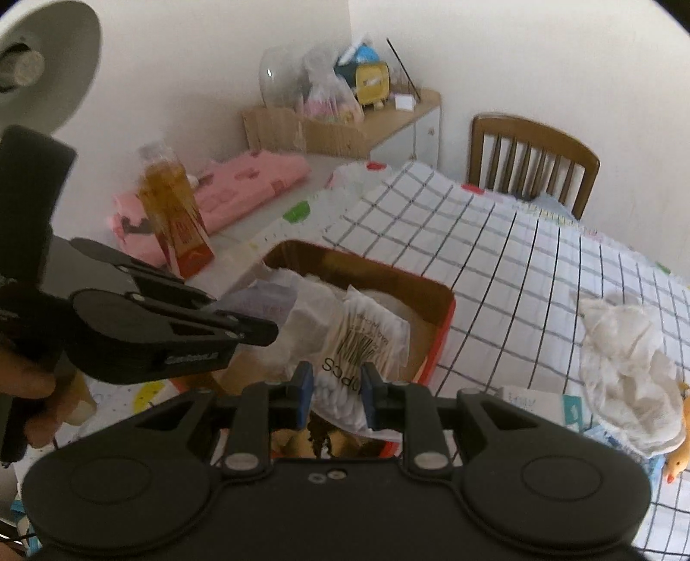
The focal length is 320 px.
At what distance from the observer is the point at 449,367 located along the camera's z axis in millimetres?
274

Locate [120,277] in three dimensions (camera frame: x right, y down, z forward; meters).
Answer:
(-0.116, -0.009, 0.144)

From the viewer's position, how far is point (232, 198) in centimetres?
49.8

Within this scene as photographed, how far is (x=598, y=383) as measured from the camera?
230mm

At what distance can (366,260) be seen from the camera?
29.0 cm

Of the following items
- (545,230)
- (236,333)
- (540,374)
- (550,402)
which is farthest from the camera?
(545,230)

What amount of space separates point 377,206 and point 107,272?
374 millimetres

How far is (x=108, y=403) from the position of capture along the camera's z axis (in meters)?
0.262

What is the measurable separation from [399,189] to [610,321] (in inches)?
13.68

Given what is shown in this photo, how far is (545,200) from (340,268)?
87.7 centimetres

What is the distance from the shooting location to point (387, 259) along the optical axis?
0.384 meters

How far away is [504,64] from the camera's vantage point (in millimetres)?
740

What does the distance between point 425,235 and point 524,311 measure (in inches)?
6.45

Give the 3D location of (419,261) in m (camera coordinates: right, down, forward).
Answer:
(0.099, -0.040, 0.375)

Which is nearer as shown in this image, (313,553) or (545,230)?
(313,553)

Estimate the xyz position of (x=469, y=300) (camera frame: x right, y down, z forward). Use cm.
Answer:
(14.3, 0.6, 32.6)

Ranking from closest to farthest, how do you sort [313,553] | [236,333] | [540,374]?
[313,553], [236,333], [540,374]

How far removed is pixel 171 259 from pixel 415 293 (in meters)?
0.295

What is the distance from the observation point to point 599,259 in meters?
0.351

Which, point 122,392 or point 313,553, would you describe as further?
point 122,392

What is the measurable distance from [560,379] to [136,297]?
33.8 cm

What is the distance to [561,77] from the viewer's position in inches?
25.62

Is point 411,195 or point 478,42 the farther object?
point 478,42
